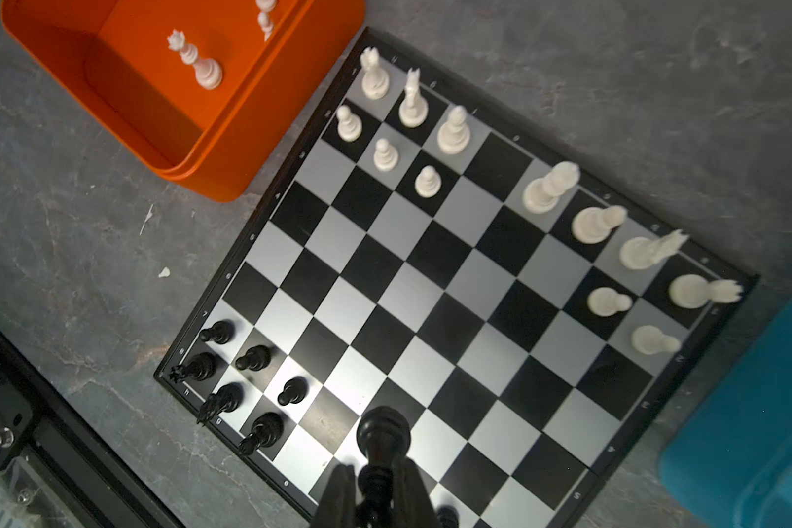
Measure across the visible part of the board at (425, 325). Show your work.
True span ≈ 27.5 cm
Edges: (256, 210), (621, 458)
Span in the image = √((621 - 256)² + (458 - 210)²) = 441 px
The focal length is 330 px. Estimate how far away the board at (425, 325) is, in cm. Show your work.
Distance = focal length × true span / span in the image = 330 × 27.5 / 441 = 20.6 cm
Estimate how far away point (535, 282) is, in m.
0.205
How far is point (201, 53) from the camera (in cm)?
26.0
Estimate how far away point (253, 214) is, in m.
0.238
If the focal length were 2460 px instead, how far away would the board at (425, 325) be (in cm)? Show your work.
Distance = focal length × true span / span in the image = 2460 × 27.5 / 441 = 153.4 cm
